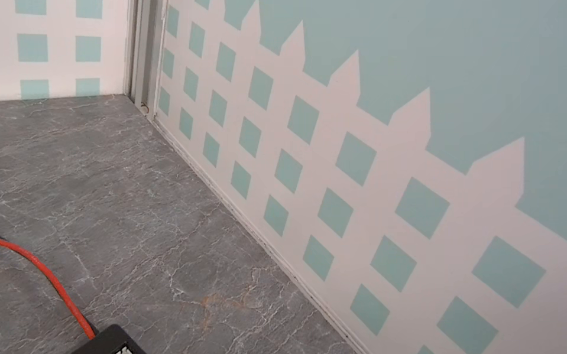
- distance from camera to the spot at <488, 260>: 9.8 in.
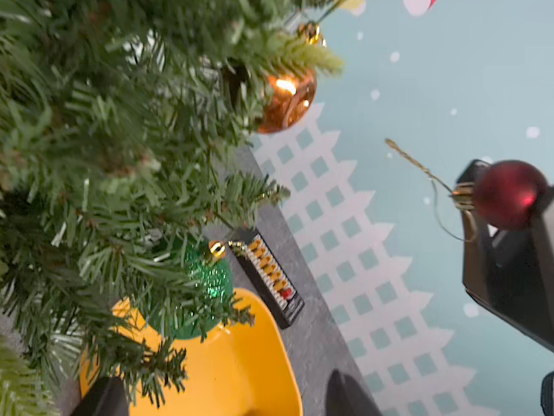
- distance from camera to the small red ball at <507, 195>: 7.8 in.
